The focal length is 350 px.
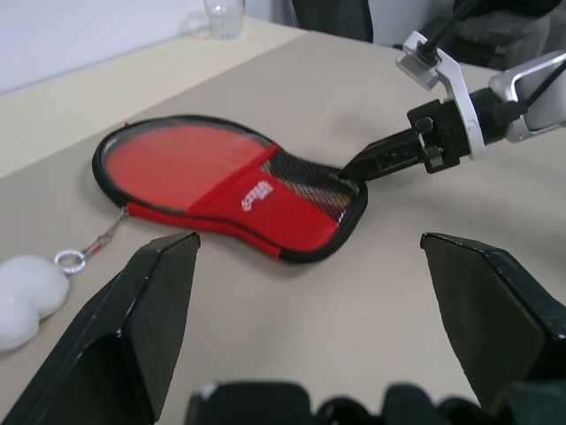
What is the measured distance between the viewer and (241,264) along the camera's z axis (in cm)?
27.5

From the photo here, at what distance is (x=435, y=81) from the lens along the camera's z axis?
0.29 metres

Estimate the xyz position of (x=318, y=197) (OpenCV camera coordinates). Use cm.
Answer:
(3.1, -1.4, 30.1)

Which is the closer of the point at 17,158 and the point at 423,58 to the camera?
the point at 423,58

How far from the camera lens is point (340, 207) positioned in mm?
293

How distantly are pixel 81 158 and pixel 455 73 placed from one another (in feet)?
1.20

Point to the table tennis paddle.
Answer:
(177, 155)

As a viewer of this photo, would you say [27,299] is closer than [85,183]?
Yes

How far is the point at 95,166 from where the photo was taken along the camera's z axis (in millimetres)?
335

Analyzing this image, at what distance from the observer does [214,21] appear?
2.273 feet

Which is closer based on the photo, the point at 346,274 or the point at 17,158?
the point at 346,274

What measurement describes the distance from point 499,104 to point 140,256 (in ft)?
0.97

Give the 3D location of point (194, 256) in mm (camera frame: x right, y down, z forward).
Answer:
(-26, 12, 101)

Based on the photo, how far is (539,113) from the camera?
27.0 centimetres

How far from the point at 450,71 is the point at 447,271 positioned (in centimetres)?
24.1

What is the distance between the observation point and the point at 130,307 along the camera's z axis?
0.06 m

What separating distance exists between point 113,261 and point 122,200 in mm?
59

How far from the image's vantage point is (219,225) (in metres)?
0.28
